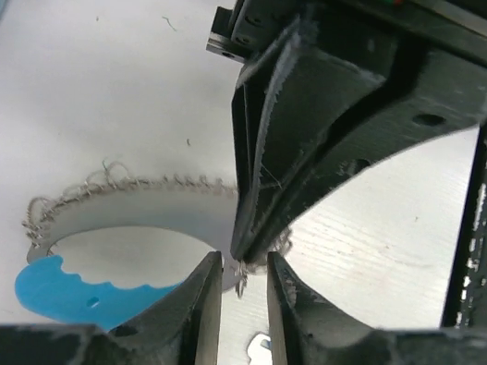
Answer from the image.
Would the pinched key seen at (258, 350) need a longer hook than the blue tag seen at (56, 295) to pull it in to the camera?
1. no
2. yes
2
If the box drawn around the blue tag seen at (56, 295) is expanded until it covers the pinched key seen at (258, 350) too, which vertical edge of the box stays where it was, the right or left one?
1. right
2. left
2
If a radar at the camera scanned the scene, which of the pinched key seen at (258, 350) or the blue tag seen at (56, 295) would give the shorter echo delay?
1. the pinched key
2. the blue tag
2
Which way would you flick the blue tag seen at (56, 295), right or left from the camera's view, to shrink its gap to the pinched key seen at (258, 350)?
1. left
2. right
2
